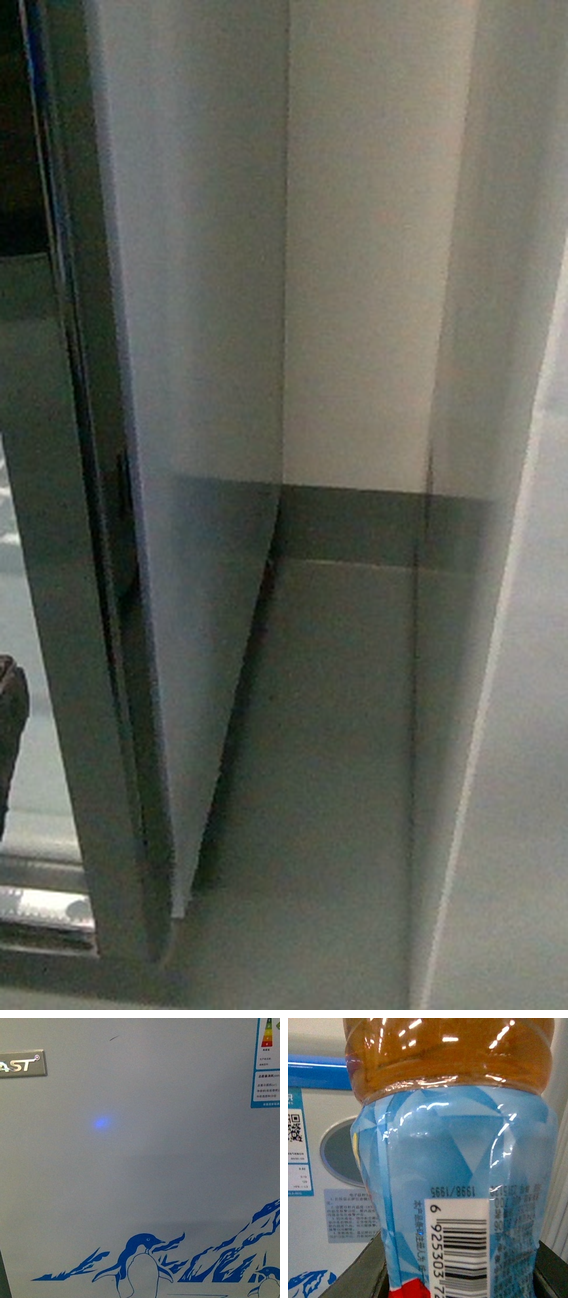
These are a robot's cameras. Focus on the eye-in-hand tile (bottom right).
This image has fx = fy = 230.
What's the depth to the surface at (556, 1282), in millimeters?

62 millimeters

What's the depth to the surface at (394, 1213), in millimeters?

64 millimeters

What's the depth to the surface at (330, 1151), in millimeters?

249 millimeters

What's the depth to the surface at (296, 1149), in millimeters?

244 millimeters

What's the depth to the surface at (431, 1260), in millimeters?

62 millimeters

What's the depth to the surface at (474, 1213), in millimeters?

60 millimeters

